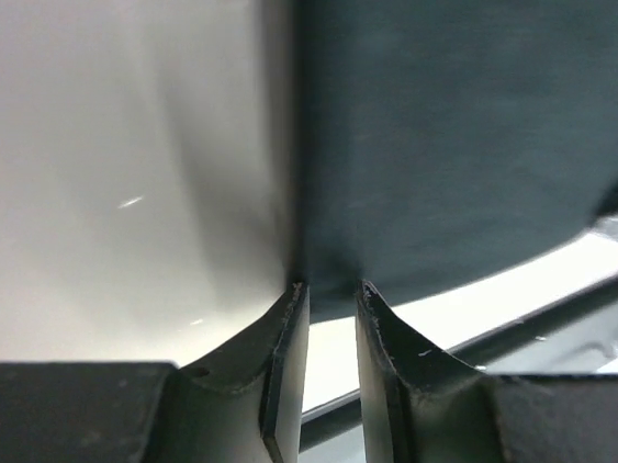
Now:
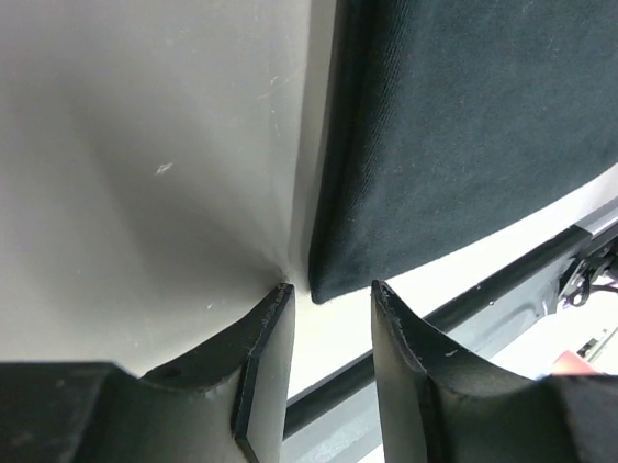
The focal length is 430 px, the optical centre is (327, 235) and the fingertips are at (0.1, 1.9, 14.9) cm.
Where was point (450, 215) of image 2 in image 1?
[448, 251]
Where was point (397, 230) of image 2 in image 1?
[381, 265]
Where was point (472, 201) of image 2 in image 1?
[477, 238]
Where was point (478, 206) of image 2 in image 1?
[484, 242]
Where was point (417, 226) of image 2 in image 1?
[405, 260]
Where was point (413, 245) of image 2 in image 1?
[405, 279]
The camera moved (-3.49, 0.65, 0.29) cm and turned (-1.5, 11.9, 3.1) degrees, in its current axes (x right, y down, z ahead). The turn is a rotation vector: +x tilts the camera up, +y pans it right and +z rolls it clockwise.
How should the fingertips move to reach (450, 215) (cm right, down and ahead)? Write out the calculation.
In image 1: (448, 251)
Lens distortion: small
Without the rotation = (448, 251) rotated by (1.5, -11.9, -3.1) degrees = (356, 235)
Parallax in x = 356 - 450 = -94 px
Pixels from centre = 356 - 327 = 29 px
Depth = (focal length * move right - pixels from centre * move ahead) / parallax = (430 * (-3.49) - 29 * 0.29) / (-94) = (-1500.7 - 8.41) / (-94) = -1509.11 / (-94) = 16.1 cm
Right of the camera = (x - centre x) * depth / focal length = (450 - 327) * 16.1 / 430 = 4.6 cm
Down from the camera = (y - centre y) * depth / focal length = (215 - 235) * 16.1 / 430 = -0.7 cm
From the fingertips = (right, down, depth) - fingertips = (4.6, -0.7, 16.1) - (0.1, 1.9, 14.9) = (4.5, -2.6, 1.2) cm
Would the fingertips close on that exact spot? no
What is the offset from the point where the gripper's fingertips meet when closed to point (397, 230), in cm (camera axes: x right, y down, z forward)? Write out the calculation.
In image 1: (381, 265)
Lens distortion: small
Without the rotation = (381, 265) rotated by (1.5, -11.9, -3.1) degrees = (293, 253)
Parallax in x = 293 - 397 = -104 px
Pixels from centre = 293 - 327 = -34 px
Depth = (focal length * move right - pixels from centre * move ahead) / parallax = (430 * (-3.49) - (-34) * 0.29) / (-104) = (-1500.7 - (-9.86)) / (-104) = -1490.84 / (-104) = 14.3 cm
Right of the camera = (x - centre x) * depth / focal length = (397 - 327) * 14.3 / 430 = 2.3 cm
Down from the camera = (y - centre y) * depth / focal length = (230 - 235) * 14.3 / 430 = -0.2 cm
From the fingertips = (right, down, depth) - fingertips = (2.3, -0.2, 14.3) - (0.1, 1.9, 14.9) = (2.2, -2.1, -0.6) cm
Would the fingertips close on that exact spot? maybe
